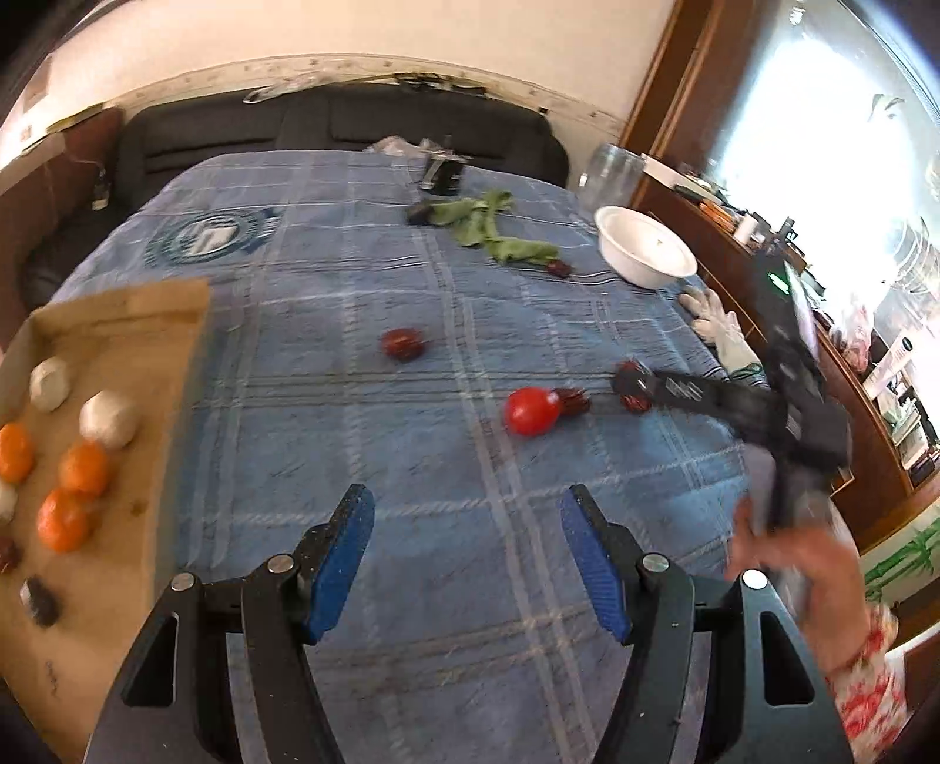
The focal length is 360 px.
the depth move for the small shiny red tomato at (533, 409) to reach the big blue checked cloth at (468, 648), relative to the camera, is closer
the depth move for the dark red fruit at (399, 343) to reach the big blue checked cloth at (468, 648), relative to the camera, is closer
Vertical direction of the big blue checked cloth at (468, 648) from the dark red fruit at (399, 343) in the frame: down
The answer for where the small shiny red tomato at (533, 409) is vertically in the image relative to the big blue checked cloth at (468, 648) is up.
